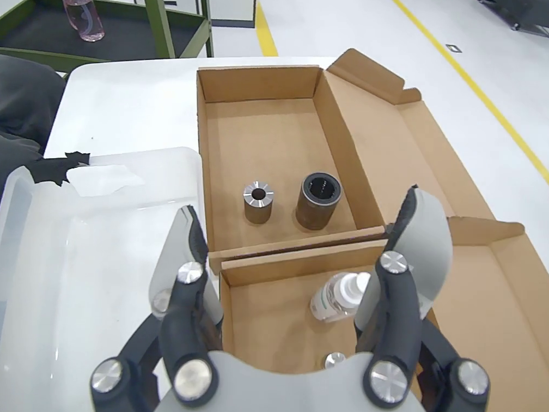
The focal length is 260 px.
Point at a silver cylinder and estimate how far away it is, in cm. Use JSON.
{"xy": [258, 201], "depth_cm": 32.9}
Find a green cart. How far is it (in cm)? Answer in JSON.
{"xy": [150, 4], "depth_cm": 55.7}
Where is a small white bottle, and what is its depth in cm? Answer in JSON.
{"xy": [340, 294], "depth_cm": 22.5}
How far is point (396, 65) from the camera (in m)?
1.763
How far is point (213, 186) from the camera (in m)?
0.388
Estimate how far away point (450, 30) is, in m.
2.261
